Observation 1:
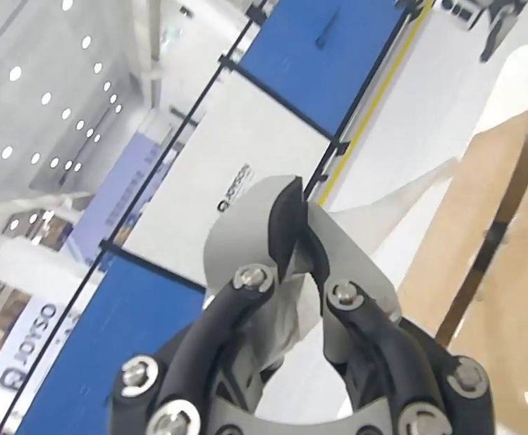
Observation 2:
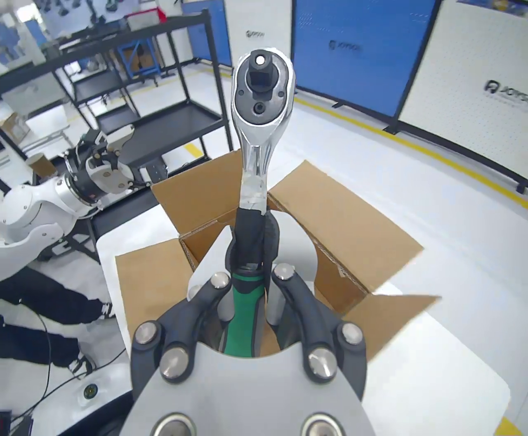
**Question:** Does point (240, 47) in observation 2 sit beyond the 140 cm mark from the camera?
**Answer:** Yes.

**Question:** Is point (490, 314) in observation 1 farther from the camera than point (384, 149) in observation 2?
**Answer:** No.

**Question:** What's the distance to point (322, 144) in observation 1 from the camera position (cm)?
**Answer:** About 262 cm.

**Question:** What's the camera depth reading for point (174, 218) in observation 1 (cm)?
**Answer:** About 236 cm.

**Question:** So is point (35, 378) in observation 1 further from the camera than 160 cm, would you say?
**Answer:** Yes.

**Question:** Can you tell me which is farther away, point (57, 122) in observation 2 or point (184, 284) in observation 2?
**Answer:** Point (57, 122) in observation 2.

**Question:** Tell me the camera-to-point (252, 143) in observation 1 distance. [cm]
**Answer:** About 245 cm.

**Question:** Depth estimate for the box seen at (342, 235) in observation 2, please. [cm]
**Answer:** About 37 cm.

